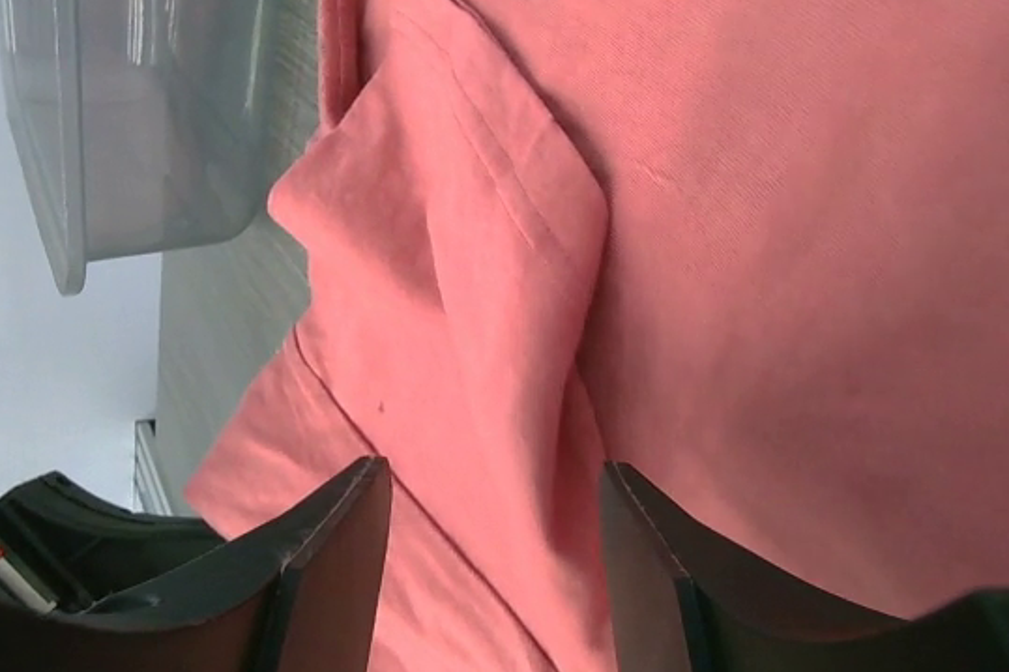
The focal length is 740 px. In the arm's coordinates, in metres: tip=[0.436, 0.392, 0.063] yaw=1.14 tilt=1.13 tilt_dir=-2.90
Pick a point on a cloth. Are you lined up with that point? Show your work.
Cloth: pixel (502, 365)
Going straight down, the gripper lands at: (548, 462)
Gap right in the image ≈ -0.011 m
Gap up in the image ≈ 0.020 m
Image right, in the arm's axes = (cos(yaw), sin(yaw)) = (cos(1.14), sin(1.14)) = (0.418, 0.909)
Image up, in the arm's axes = (-sin(yaw), cos(yaw)) = (-0.909, 0.418)
Move = gap right · image right + gap up · image up = -0.011 · (0.418, 0.909) + 0.020 · (-0.909, 0.418) = (-0.023, -0.002) m
Target = tip + move = (0.436, 0.392) + (-0.023, -0.002) = (0.413, 0.390) m
Distance to move = √((-0.023)² + (-0.002)²) = 0.023 m
Lined up (within 0.02 m)? 0.023 ≥ 0.02, so no
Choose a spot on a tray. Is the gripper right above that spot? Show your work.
Tray: pixel (128, 85)
Going straight down, the gripper lands at: (548, 462)
Gap right in the image ≈ -0.204 m
Gap up in the image ≈ 0.120 m
Image right, in the arm's axes = (cos(yaw), sin(yaw)) = (cos(1.14), sin(1.14)) = (0.418, 0.909)
Image up, in the arm's axes = (-sin(yaw), cos(yaw)) = (-0.909, 0.418)
Move = gap right · image right + gap up · image up = -0.204 · (0.418, 0.909) + 0.120 · (-0.909, 0.418) = (-0.194, -0.135) m
Target = tip + move = (0.436, 0.392) + (-0.194, -0.135) = (0.242, 0.257) m
Distance to move = √((-0.194)² + (-0.135)²) = 0.236 m
Lined up (within 0.02 m)? 0.236 ≥ 0.02, so no
